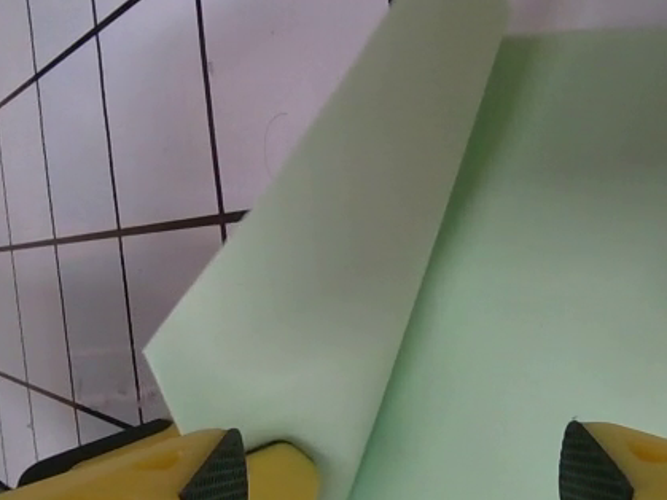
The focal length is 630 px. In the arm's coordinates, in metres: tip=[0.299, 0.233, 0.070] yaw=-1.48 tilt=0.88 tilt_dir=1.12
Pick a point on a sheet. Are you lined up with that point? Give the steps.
Sheet: pixel (549, 284)
Spot straight below the gripper: (599, 374)
Offset right in the image ≈ -0.011 m
Offset up in the image ≈ 0.018 m
Image right, in the arm's axes = (cos(yaw), sin(yaw)) = (cos(-1.48), sin(-1.48)) = (0.091, -0.996)
Image up, in the arm's axes = (-sin(yaw), cos(yaw)) = (0.996, 0.091)
Move = offset right · image right + offset up · image up = -0.011 · (0.091, -0.996) + 0.018 · (0.996, 0.091) = (0.017, 0.013) m
Goal = tip + move = (0.299, 0.233) + (0.017, 0.013) = (0.316, 0.246) m
Distance to move = √(0.017² + 0.013²) = 0.021 m
Lined up (within 0.02 m)? 0.021 ≥ 0.02, so no
